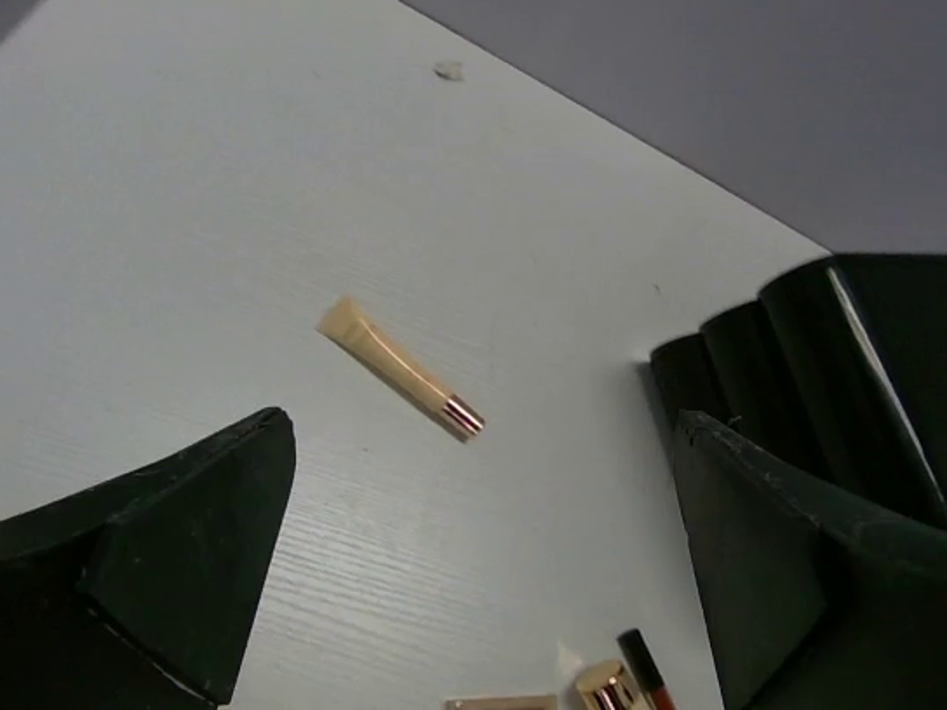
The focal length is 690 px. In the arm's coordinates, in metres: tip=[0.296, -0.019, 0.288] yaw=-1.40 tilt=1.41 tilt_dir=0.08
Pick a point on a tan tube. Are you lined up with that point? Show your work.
Tan tube: pixel (347, 324)
Where the gripper would land if lowered vertically: (255, 596)
Offset right in the image ≈ 0.028 m
Offset up in the image ≈ 0.174 m
Image right, in the arm's axes = (cos(yaw), sin(yaw)) = (cos(-1.40), sin(-1.40)) = (0.170, -0.985)
Image up, in the arm's axes = (-sin(yaw), cos(yaw)) = (0.985, 0.170)
Move = offset right × image right + offset up × image up = 0.028 × (0.170, -0.985) + 0.174 × (0.985, 0.170) = (0.176, 0.002) m
New position = tip + move = (0.296, -0.019) + (0.176, 0.002) = (0.472, -0.017) m
Length of the move = √(0.176² + 0.002²) = 0.176 m
Lined up (within 0.02 m)? 0.176 ≥ 0.02, so no
